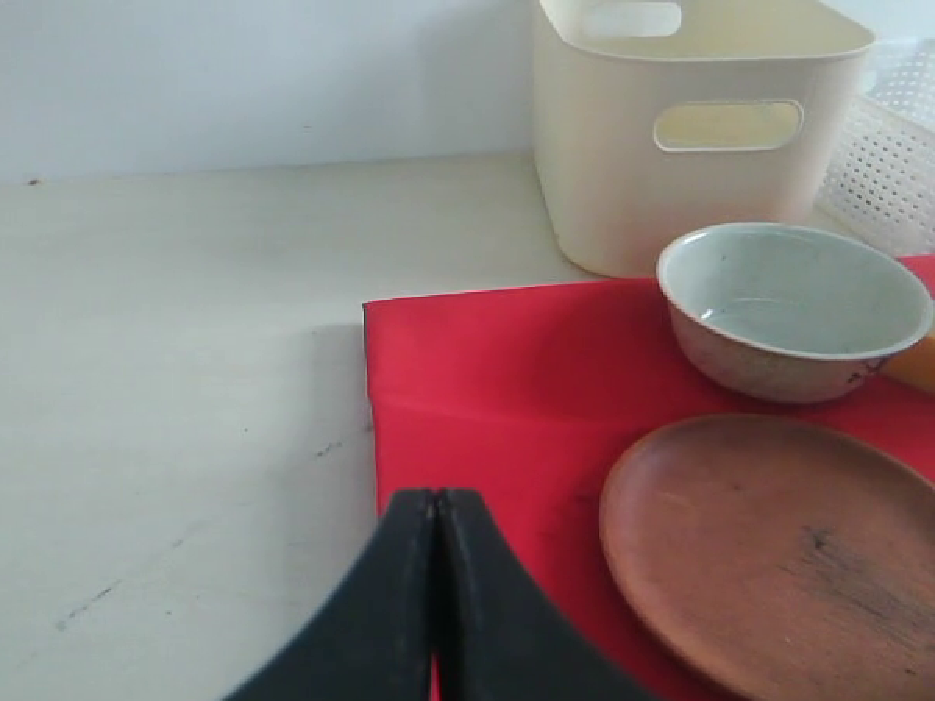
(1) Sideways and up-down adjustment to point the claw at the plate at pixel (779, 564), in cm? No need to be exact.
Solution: 13 centimetres right, 11 centimetres down
